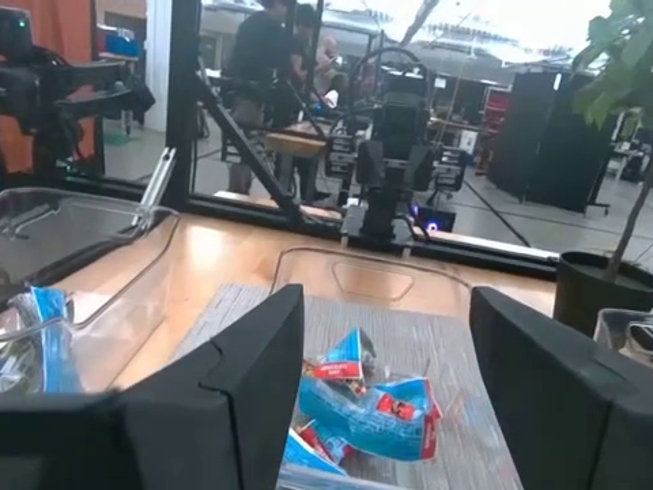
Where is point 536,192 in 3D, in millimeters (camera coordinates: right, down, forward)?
(2134, -532, 4363)

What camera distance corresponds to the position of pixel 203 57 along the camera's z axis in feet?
2.349

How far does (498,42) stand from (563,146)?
1.186 metres

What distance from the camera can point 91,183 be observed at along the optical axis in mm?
814

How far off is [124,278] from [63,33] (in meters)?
2.905

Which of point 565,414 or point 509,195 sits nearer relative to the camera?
point 565,414

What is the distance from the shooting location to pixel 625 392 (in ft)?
0.197

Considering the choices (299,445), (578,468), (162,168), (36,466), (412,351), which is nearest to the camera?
(36,466)

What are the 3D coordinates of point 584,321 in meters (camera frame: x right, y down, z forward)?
(0.309, 0.092, 0.511)

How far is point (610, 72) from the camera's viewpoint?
41.2 centimetres

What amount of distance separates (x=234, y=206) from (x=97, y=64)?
33.9 centimetres

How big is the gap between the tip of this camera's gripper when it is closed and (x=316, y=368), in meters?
0.239

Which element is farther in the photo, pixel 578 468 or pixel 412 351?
pixel 412 351

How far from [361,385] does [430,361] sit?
15.3 cm

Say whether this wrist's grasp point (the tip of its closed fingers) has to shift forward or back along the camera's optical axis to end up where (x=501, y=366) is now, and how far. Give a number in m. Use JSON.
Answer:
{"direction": "back", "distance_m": 0.019}

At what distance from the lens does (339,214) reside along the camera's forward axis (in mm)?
846

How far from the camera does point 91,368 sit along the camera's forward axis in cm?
32.8

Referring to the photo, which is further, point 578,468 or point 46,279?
point 46,279

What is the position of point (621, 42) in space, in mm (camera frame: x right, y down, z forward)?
(278, -191, 399)

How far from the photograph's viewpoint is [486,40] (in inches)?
159.03

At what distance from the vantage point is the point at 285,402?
0.307ft

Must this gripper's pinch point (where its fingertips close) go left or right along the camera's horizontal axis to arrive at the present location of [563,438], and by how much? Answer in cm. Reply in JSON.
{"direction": "right", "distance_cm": 2.4}

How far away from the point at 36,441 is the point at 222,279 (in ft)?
1.767

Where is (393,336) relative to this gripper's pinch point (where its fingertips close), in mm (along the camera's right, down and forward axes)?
(60, 83, 377)

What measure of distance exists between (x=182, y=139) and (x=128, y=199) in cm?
15.5

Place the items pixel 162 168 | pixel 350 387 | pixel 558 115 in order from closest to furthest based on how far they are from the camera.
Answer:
1. pixel 350 387
2. pixel 162 168
3. pixel 558 115

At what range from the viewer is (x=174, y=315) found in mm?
462
